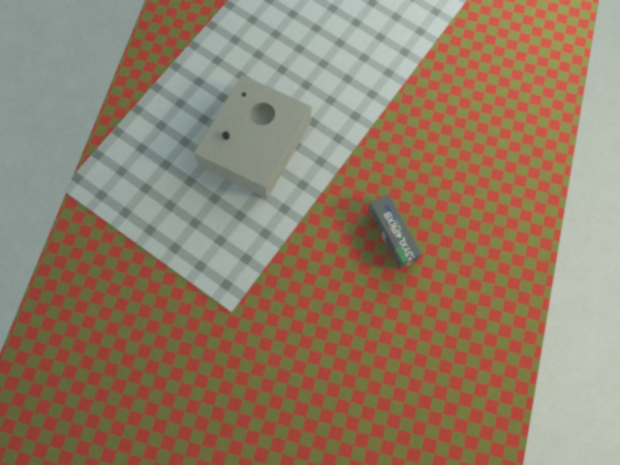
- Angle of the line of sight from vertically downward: 17°
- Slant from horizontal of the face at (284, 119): 0°
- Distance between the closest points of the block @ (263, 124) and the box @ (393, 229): 0.143 meters
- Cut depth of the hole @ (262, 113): 0.015 meters
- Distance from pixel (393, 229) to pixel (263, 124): 0.252 meters
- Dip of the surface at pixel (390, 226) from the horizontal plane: 1°
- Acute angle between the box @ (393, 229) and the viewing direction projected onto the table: 27°
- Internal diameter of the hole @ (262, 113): 0.038 meters
